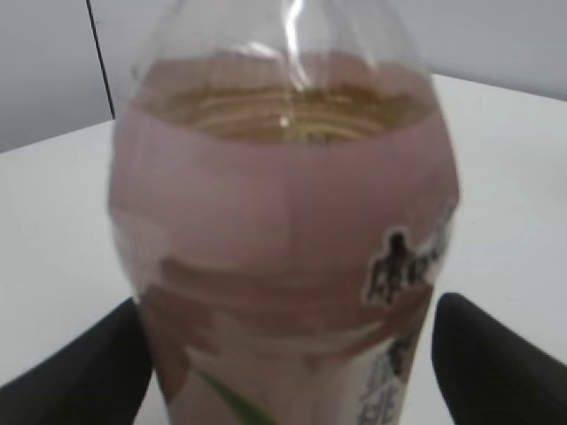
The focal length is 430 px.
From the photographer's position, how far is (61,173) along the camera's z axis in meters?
0.387

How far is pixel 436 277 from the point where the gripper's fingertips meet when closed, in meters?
0.169

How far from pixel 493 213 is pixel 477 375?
256 mm

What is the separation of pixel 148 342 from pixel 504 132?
43.1cm

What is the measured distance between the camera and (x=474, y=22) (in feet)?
1.870

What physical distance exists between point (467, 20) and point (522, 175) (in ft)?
0.976

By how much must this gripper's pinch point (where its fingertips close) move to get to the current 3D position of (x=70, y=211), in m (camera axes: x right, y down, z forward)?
(-0.166, -0.025, 0.217)

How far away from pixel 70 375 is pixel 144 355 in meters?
0.033

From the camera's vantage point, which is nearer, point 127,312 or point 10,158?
point 127,312

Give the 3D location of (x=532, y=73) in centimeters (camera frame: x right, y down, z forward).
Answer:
(31.2, -15.5, 55.0)

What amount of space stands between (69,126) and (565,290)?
1.760ft

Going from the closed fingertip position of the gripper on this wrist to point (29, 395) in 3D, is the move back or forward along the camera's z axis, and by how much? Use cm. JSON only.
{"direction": "back", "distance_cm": 4.6}

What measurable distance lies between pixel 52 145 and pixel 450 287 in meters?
0.383

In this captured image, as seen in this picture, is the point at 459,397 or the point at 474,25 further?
the point at 474,25

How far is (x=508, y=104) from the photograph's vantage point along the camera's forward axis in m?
0.507

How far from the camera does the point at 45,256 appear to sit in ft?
0.954

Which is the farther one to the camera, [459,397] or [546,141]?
[546,141]

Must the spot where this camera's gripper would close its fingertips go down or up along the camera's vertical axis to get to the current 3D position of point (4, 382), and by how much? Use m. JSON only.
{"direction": "down", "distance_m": 0.054}

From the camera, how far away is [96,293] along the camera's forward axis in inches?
10.26

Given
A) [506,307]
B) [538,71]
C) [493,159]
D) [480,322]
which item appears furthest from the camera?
[538,71]

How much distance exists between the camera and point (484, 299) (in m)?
0.252

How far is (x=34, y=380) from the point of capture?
0.260ft

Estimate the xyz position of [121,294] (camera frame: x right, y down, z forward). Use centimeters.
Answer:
(-9.6, 5.7, 26.1)

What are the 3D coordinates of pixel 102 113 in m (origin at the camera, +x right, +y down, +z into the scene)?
(-0.235, -0.109, 0.569)

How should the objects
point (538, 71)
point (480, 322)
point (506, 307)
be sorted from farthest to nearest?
point (538, 71)
point (506, 307)
point (480, 322)

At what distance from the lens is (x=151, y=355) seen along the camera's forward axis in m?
0.116

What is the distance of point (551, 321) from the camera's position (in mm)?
237
